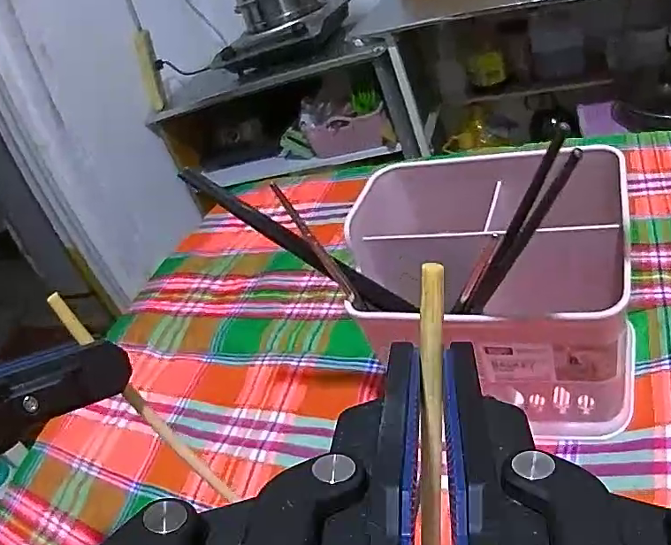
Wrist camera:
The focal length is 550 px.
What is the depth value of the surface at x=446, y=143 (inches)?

61

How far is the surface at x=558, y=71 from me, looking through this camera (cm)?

139

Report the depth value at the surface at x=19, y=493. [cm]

42

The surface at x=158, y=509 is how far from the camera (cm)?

7

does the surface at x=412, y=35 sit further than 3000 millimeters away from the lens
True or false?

False.

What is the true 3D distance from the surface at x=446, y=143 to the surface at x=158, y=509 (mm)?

1576

